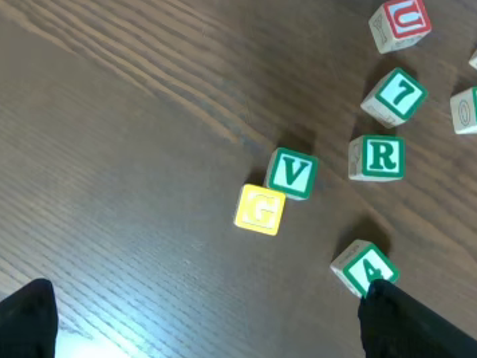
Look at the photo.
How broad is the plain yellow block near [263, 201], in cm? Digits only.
3.0
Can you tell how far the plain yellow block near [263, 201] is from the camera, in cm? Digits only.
30.4
